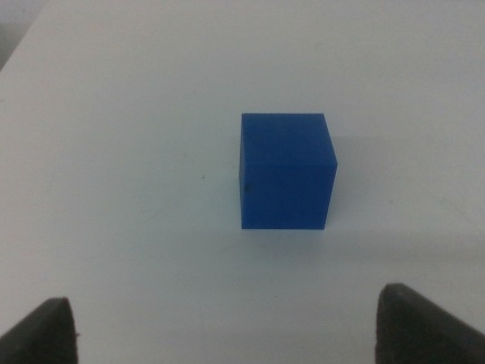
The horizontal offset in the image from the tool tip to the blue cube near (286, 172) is 3.3 centimetres to the right.
